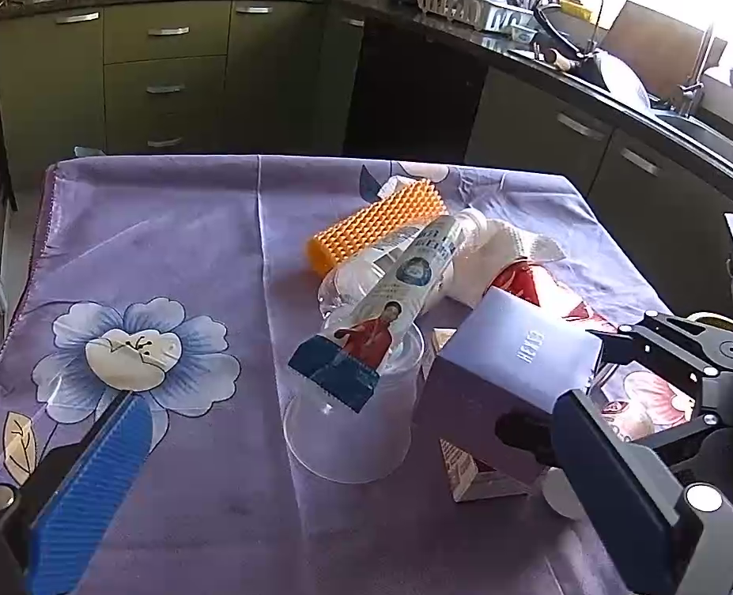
How far does the purple tablecloth seen at (165, 266) lie from the point of view of this shot? (Unit: cm) Return JSON. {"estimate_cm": 38}
How far does the spot at (217, 99) lie from the point of view of this shot? (Unit: cm) Return JSON. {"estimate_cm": 172}
How far does the spot at (544, 35) lie from the point of view of this shot? (Unit: cm) Return JSON. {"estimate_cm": 135}
